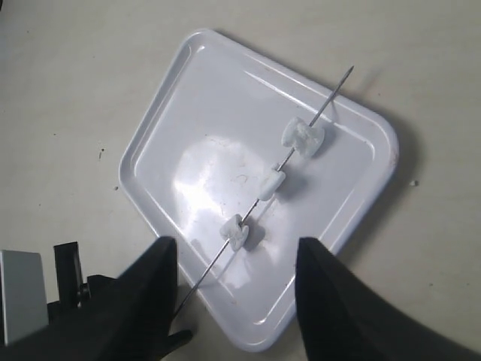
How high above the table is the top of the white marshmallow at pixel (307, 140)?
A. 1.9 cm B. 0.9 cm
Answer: A
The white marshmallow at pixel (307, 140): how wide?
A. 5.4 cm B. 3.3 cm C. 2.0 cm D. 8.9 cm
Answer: C
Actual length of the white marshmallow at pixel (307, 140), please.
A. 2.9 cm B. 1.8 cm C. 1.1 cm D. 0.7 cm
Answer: A
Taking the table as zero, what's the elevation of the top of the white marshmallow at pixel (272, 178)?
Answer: 1.6 cm
